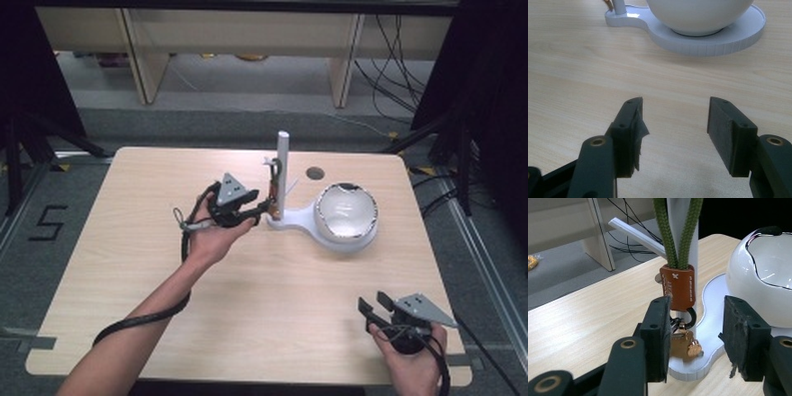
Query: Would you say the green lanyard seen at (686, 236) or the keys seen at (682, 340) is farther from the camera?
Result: The keys.
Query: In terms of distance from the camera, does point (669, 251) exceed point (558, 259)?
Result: Nope.
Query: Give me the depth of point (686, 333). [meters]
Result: 0.180 metres.
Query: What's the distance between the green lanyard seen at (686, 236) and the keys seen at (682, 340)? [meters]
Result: 0.104 metres.
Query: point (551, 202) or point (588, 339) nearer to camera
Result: Point (588, 339).
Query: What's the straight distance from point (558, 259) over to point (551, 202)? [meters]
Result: 0.829 metres.
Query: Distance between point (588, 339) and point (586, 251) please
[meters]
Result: 1.837 metres.
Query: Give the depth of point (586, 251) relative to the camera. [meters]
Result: 1.946 metres.
